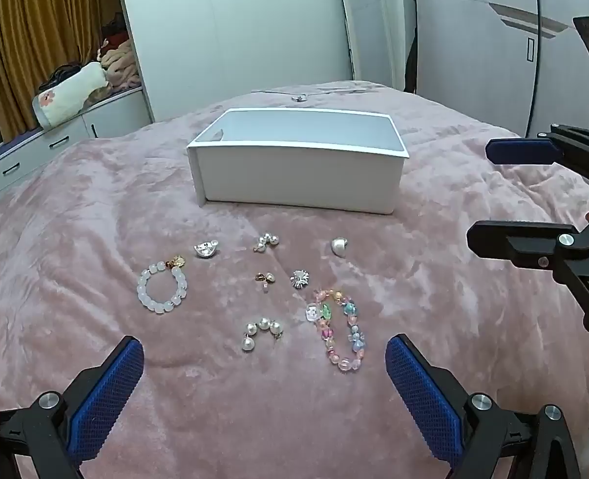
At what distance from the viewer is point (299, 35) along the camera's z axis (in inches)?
54.41

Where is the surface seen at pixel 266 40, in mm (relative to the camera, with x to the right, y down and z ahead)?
(-115, -1031, 1302)

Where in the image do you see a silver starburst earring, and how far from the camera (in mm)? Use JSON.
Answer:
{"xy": [299, 279], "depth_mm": 320}

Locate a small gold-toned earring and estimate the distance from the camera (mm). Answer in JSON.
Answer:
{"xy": [265, 279], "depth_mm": 314}

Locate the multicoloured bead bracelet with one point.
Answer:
(340, 331)

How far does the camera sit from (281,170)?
0.392m

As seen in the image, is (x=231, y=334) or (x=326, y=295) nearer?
(x=231, y=334)

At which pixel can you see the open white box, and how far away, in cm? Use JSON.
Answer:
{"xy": [298, 182], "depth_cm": 40.1}

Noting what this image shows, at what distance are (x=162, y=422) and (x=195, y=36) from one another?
145.3cm

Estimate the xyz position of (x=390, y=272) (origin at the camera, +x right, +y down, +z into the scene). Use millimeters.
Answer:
(110, 37, 329)

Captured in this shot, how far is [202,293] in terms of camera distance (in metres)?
0.296

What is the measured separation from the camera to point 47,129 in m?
1.122

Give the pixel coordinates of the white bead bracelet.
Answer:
[162, 289]

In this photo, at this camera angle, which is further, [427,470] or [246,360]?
[246,360]

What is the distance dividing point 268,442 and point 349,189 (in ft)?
1.035

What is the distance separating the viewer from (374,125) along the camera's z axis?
483 millimetres

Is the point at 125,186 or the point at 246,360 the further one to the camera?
the point at 125,186

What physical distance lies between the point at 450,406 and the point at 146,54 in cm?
145.8

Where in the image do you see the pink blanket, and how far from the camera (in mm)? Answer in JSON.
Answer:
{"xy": [259, 431], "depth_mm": 197}

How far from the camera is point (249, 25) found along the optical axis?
1.204 metres

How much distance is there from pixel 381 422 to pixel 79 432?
22.0 centimetres

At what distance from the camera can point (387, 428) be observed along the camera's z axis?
198mm

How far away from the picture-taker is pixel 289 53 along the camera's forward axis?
4.656 feet
